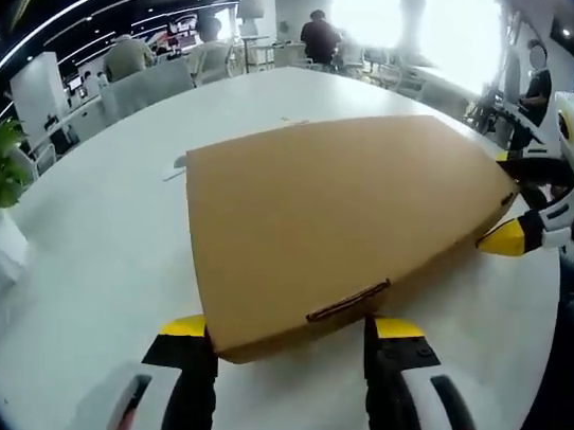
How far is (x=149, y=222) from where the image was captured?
0.250m

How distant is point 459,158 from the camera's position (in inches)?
6.97

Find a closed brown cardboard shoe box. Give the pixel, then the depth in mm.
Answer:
(340, 228), 123 mm

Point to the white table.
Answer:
[95, 270]

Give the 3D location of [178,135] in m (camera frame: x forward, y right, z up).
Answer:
(0.424, -0.234, 0.175)

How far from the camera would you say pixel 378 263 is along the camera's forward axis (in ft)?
0.357

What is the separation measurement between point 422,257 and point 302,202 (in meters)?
0.079

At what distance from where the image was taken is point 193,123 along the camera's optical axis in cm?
46.1

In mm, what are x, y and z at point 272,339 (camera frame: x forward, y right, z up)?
(91, -7, -56)

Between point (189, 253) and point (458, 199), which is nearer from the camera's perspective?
point (458, 199)

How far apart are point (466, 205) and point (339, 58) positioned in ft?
12.760

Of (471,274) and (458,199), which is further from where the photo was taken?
(471,274)

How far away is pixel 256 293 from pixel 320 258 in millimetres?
36

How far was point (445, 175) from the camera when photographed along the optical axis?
15.9 centimetres

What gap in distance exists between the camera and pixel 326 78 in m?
0.726

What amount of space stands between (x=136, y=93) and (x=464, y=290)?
122.8cm

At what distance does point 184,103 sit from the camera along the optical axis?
0.605 metres

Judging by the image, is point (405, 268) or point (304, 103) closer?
point (405, 268)

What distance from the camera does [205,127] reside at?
0.434 metres
